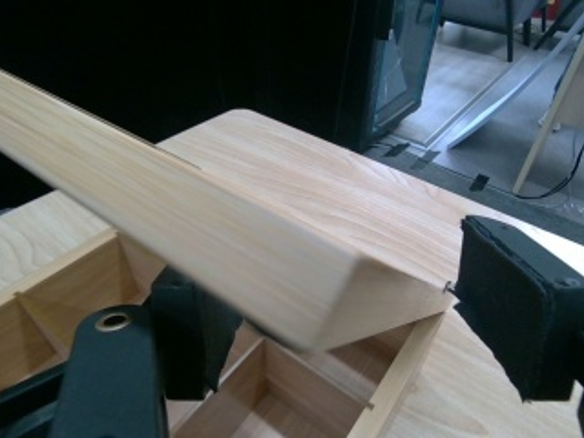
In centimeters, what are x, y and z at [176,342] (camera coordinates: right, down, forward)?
(-2.0, 2.2, 7.2)

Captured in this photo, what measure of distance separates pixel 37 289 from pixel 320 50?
123.2 centimetres

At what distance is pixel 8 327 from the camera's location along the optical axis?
0.256 meters

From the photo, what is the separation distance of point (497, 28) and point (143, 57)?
2014 millimetres

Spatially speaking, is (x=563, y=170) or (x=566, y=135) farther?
(x=566, y=135)

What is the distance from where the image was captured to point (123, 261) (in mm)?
306

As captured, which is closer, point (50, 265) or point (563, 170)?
point (50, 265)

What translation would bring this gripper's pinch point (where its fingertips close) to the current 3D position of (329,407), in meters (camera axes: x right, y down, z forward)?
(0.005, 0.105, 0.121)

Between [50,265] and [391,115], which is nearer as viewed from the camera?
[50,265]

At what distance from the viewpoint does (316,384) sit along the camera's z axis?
22.7 centimetres

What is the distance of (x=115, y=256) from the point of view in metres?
0.300

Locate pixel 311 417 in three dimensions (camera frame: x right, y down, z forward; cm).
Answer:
(1.3, 12.7, 25.3)

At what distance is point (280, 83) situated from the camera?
55.46 inches

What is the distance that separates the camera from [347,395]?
0.214m

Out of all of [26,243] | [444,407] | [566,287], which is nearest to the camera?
[566,287]

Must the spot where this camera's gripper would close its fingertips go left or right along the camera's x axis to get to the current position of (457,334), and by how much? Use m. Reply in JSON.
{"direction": "right", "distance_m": 0.117}

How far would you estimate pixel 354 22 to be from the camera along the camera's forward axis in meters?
1.254

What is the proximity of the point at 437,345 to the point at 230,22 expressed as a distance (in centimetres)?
120.8

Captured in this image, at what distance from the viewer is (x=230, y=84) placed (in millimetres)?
1361

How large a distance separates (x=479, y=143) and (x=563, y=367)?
2038mm

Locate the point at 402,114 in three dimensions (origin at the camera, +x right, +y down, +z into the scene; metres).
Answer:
(0.550, -0.522, 1.934)

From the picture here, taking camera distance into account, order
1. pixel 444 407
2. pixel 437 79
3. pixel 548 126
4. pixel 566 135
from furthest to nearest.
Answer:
pixel 437 79 > pixel 566 135 > pixel 548 126 > pixel 444 407

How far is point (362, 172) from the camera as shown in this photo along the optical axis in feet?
1.603

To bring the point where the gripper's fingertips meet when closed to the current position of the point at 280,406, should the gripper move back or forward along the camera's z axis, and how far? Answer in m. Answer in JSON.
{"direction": "forward", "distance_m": 0.154}

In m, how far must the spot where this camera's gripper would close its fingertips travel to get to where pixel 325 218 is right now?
0.310

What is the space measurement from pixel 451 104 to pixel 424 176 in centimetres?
77.0

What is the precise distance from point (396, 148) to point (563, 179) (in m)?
0.728
